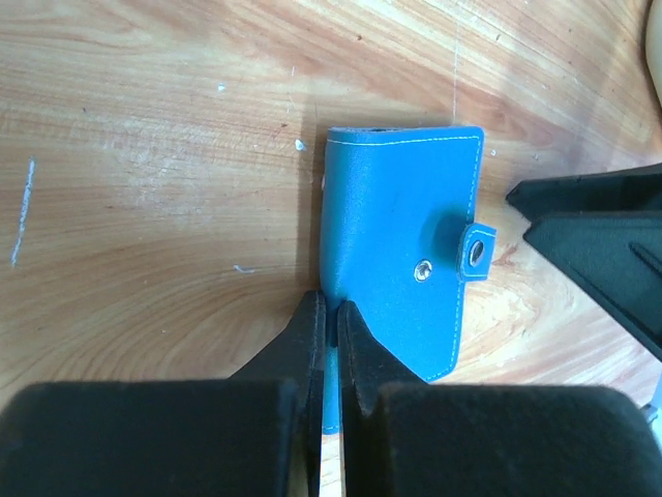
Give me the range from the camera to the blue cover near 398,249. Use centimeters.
15.2
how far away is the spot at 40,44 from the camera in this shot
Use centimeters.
8.8
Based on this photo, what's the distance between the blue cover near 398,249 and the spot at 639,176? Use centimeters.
12.5
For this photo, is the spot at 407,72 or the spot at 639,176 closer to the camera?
spot at 407,72
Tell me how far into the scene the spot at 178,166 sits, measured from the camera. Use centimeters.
11.1
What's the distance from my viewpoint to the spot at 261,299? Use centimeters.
13.8
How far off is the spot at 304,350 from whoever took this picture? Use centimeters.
9.7
